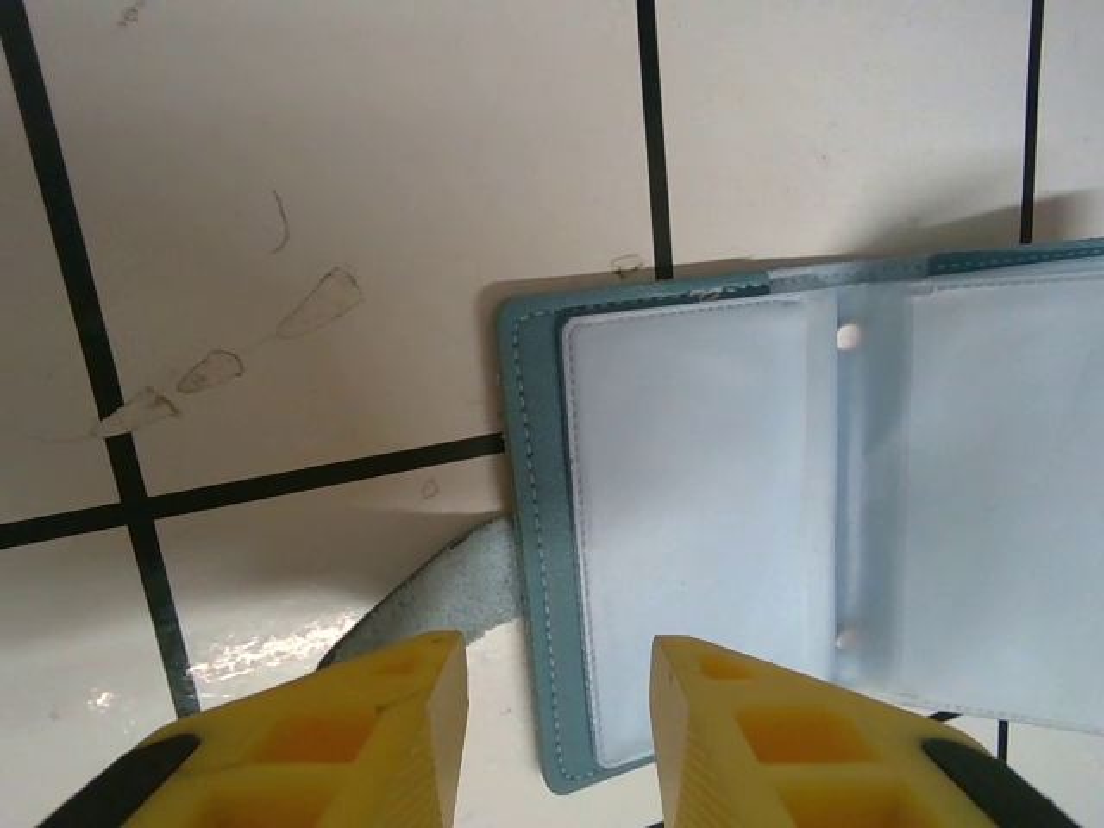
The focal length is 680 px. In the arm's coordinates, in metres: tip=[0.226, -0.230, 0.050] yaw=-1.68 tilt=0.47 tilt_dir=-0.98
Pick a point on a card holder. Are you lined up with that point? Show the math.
Card holder: at (528, 449)
Going straight down, the gripper lands at: (479, 561)
Offset right in the picture ≈ 0.010 m
Offset up in the picture ≈ 0.022 m
Picture right, in the arm's axes = (cos(yaw), sin(yaw)) = (cos(-1.68), sin(-1.68)) = (-0.109, -0.994)
Picture up, in the arm's axes = (-sin(yaw), cos(yaw)) = (0.994, -0.109)
Move = offset right · picture right + offset up · picture up = 0.010 · (-0.109, -0.994) + 0.022 · (0.994, -0.109) = (0.021, -0.012) m
New position = tip + move = (0.226, -0.230) + (0.021, -0.012) = (0.247, -0.242) m
Distance to move = √(0.021² + (-0.012)²) = 0.024 m
Lined up (within 0.02 m)? 0.024 ≥ 0.02, so no
